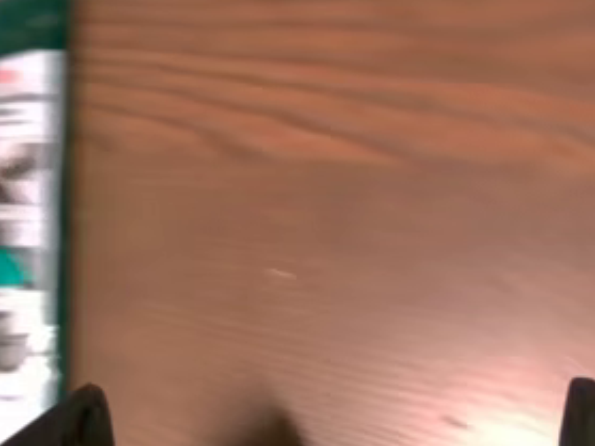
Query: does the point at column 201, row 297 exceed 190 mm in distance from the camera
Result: yes
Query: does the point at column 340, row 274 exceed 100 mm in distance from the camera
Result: yes
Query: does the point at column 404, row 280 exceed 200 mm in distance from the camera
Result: yes
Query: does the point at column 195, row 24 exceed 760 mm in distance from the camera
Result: no
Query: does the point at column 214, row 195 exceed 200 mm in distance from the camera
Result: yes
